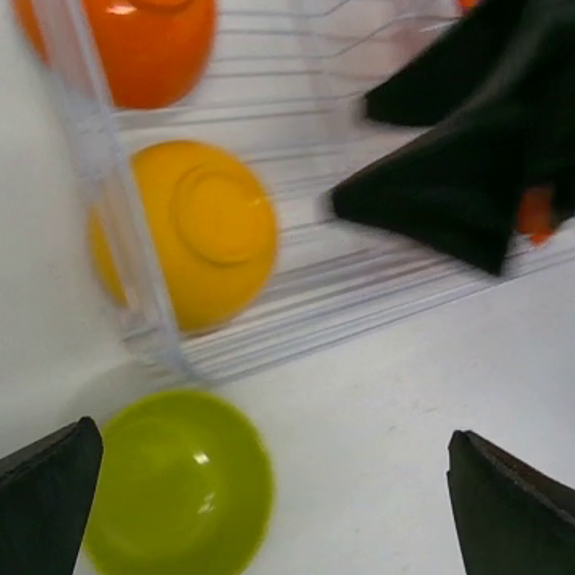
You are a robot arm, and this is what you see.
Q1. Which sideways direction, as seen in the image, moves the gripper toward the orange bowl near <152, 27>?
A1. left

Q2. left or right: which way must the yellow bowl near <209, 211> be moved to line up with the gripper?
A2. right

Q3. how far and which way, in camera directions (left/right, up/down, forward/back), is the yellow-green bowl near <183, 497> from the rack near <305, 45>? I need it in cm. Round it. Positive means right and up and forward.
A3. (-7, -32, -9)

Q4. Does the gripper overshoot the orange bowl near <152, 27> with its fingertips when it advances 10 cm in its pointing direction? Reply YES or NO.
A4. NO.

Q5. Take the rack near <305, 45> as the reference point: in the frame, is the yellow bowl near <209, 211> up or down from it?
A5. down

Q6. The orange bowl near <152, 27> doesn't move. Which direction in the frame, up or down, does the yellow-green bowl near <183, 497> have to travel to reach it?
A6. up

